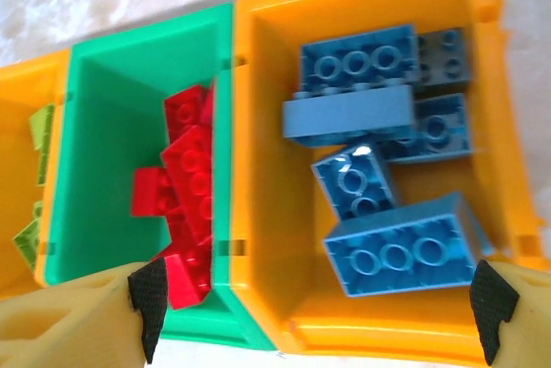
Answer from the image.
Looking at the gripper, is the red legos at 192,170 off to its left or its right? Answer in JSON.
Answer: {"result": "left"}
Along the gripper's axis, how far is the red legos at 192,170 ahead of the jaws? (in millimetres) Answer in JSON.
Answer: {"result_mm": 128}
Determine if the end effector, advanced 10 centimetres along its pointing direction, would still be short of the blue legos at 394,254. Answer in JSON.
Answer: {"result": false}
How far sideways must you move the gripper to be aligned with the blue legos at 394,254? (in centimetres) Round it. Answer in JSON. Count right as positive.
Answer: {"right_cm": 4}
